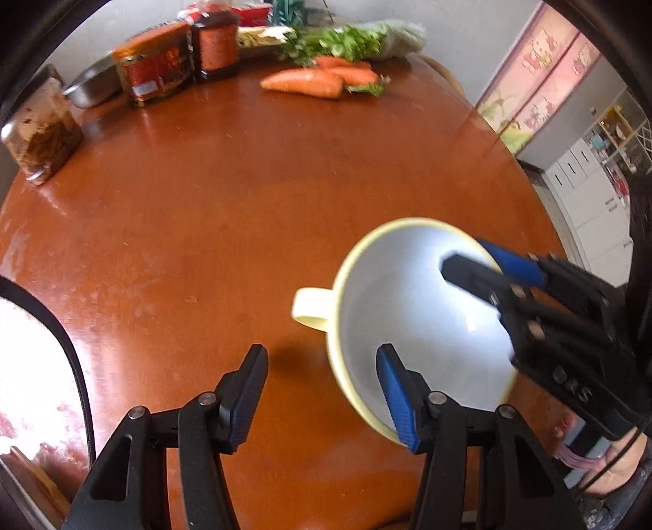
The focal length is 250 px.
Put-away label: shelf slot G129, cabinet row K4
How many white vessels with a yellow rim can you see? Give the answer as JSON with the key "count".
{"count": 1}
Please report the distance between the lens and the surface at x=313, y=375. Measure in cm. Leave out the unit.
13
How much extra depth does the surface at x=259, y=103 have over the white bowl at x=412, y=326 in cm? Leave out the unit.
6
Does the surface at x=431, y=160 or the surface at x=283, y=145 sit farther from the camera?
surface at x=431, y=160
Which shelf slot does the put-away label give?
Slot G129
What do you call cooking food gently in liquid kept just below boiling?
Simmering
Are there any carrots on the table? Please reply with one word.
Yes
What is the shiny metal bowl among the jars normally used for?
It is normally used for holding or mixing food.
